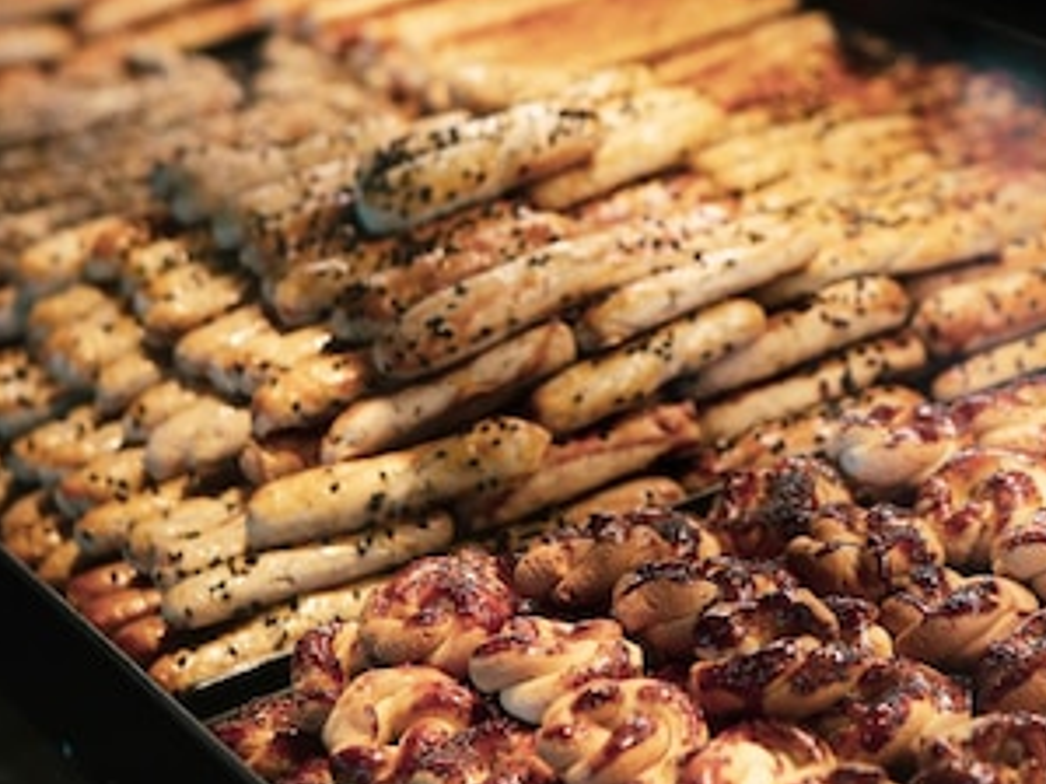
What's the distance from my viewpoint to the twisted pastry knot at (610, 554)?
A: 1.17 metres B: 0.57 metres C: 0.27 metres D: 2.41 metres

A

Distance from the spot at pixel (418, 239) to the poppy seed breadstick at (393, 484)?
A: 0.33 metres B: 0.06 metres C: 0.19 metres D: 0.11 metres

D

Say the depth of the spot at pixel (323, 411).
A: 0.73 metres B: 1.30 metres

B

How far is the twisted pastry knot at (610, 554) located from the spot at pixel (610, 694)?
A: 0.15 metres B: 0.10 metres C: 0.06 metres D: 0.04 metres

B

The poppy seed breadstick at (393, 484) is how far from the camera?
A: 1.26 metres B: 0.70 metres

A

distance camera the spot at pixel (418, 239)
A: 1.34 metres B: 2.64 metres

A

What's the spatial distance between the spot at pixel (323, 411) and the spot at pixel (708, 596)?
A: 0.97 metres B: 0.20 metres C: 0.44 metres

B

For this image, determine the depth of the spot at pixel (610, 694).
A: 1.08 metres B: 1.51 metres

A

